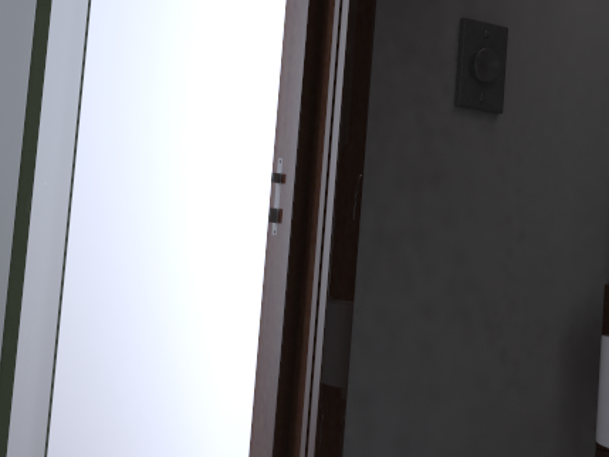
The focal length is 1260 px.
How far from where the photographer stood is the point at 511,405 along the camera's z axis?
94.1 inches

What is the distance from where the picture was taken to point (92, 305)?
363cm

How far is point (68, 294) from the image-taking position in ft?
11.8

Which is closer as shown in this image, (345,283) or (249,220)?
(345,283)

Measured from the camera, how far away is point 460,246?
2317 mm

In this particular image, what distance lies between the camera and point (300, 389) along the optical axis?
2182 millimetres

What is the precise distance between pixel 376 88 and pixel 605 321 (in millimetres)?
699

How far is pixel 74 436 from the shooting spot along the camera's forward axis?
11.8 feet

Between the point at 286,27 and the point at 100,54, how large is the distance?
1.46 meters

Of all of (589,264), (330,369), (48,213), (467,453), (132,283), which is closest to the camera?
(48,213)

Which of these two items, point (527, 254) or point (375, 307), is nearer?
point (375, 307)

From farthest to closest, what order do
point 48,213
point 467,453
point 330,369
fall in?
point 467,453
point 330,369
point 48,213

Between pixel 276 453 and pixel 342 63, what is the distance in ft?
2.23

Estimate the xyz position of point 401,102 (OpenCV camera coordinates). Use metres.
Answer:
(0.17, -0.22, 2.23)

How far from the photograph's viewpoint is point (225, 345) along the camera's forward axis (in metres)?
3.89

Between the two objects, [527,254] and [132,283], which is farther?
[132,283]

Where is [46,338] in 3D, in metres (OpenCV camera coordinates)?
(-0.22, 0.09, 1.06)

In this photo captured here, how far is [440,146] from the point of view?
2287 mm

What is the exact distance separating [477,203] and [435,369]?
313 mm

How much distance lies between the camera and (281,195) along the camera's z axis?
2228 mm

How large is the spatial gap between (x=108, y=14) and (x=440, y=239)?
5.58 ft

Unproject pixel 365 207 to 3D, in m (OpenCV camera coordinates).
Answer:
(0.10, -0.04, 2.19)

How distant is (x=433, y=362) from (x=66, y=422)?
1.62 m
